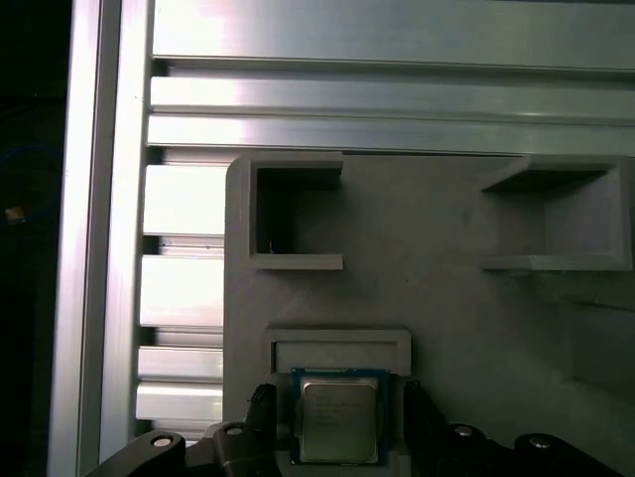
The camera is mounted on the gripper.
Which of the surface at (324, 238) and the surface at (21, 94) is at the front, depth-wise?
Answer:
The surface at (324, 238)
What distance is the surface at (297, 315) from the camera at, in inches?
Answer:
6.5 in
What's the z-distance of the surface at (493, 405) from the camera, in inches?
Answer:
6.4 in
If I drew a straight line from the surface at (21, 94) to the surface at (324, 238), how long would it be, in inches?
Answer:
50.8 in
